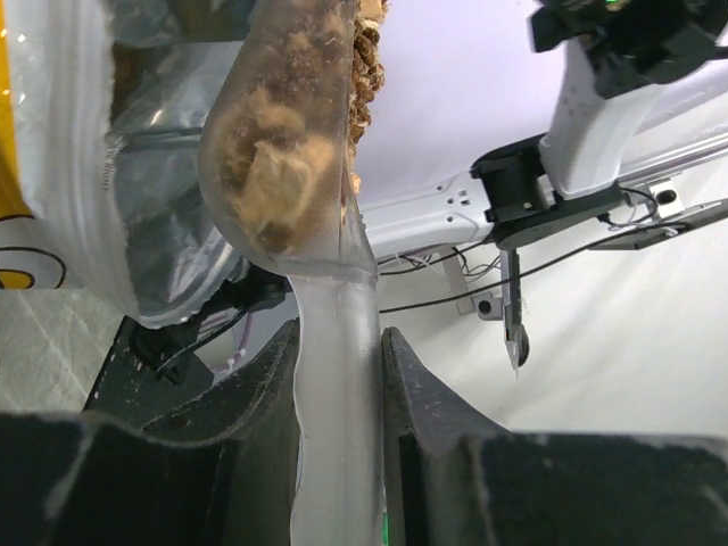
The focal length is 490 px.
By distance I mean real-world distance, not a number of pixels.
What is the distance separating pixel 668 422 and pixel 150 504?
1798 mm

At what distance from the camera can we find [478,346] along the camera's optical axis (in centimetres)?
126.8

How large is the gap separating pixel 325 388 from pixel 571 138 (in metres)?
0.350

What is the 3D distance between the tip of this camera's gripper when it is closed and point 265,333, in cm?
54.7

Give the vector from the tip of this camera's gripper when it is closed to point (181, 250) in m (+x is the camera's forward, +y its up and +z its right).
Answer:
(0.028, 0.026, -0.061)

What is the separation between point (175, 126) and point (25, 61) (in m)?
0.040

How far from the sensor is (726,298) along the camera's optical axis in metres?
1.207

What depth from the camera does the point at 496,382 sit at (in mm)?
1362

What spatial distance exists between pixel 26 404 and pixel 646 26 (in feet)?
1.448

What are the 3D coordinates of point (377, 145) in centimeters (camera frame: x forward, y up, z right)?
(73.5, 19.1, 2.0)

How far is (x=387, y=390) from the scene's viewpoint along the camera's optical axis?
4.20 inches

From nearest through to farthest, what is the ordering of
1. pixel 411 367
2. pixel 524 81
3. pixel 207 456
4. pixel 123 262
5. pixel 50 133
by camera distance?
pixel 207 456, pixel 411 367, pixel 50 133, pixel 123 262, pixel 524 81

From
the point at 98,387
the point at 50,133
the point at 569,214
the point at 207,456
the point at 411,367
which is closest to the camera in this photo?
the point at 207,456

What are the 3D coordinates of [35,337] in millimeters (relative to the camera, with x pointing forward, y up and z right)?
(356, -47, -239)

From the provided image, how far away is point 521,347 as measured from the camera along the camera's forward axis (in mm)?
837

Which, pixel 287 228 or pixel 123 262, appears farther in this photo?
pixel 123 262

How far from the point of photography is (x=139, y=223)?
16.6 cm

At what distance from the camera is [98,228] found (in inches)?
6.38

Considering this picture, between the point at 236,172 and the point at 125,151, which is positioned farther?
the point at 125,151

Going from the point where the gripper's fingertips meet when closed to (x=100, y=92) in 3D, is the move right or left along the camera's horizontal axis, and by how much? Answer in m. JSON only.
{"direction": "left", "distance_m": 0.069}

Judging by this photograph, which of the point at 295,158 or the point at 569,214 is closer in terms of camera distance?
the point at 295,158

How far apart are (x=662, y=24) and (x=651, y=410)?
150.6 centimetres

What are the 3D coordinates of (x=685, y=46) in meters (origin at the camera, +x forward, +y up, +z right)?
(0.252, 0.118, 0.167)

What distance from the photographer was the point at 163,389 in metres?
0.459

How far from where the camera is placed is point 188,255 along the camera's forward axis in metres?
0.180

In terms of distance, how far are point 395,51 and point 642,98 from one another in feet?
1.277

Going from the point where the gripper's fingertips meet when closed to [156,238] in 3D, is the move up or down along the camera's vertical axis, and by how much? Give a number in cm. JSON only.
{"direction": "up", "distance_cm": 3.0}
